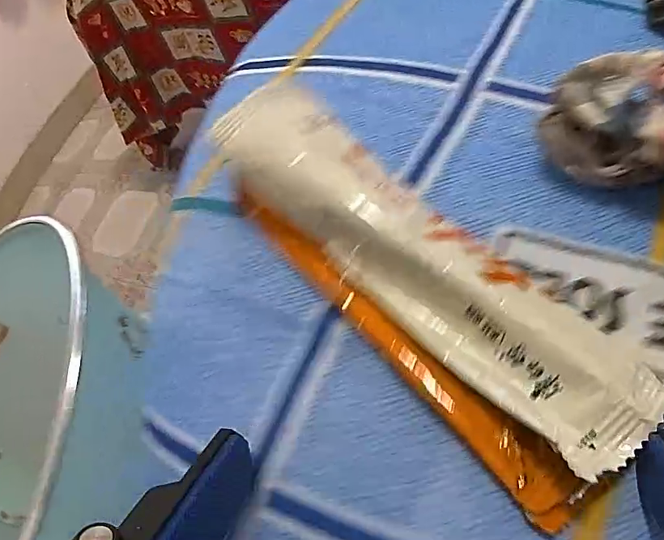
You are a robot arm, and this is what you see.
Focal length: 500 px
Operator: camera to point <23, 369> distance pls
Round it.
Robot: From the lens, point <23, 369> is about 34 cm away.
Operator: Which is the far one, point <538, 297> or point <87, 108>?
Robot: Of the pair point <538, 297> and point <87, 108>, the one farther out is point <87, 108>.
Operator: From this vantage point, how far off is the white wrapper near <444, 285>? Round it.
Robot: The z-distance from the camera to the white wrapper near <444, 285> is 12 cm.
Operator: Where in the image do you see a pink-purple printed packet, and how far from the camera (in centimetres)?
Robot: The camera can't see the pink-purple printed packet from here.
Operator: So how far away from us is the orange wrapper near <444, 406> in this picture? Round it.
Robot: The distance from the camera to the orange wrapper near <444, 406> is 11 cm.
